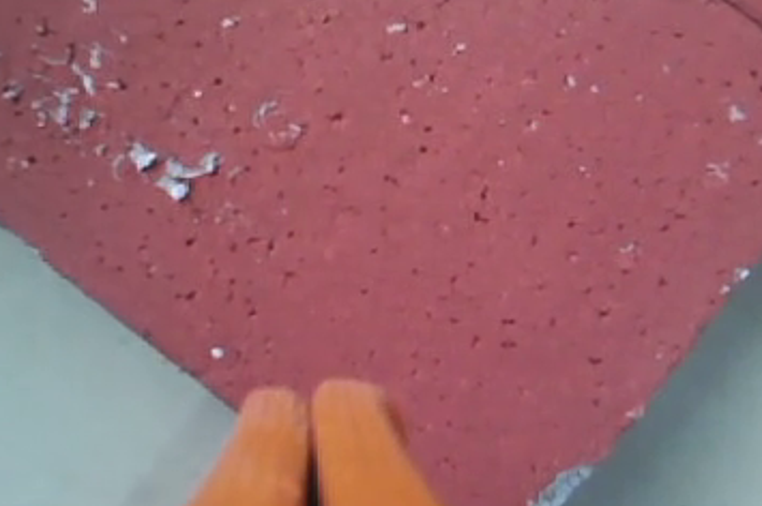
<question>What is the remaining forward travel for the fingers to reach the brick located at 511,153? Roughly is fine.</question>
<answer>4 in</answer>
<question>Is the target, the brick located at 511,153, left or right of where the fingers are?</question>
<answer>right</answer>
